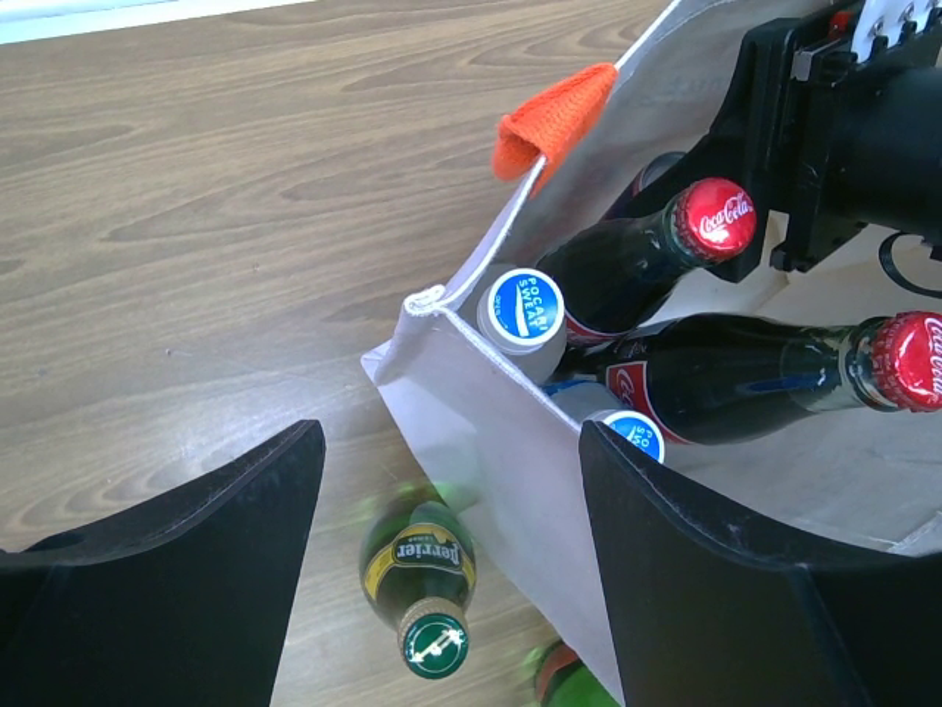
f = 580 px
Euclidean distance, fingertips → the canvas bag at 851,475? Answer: I estimate 22.4 cm.
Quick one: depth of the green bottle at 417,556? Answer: I'd say 28.0 cm.
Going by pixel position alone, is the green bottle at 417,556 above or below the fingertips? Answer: In the picture, the green bottle at 417,556 is below the fingertips.
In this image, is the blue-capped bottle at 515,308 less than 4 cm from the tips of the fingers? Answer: No
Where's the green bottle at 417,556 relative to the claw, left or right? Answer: Left, I think.
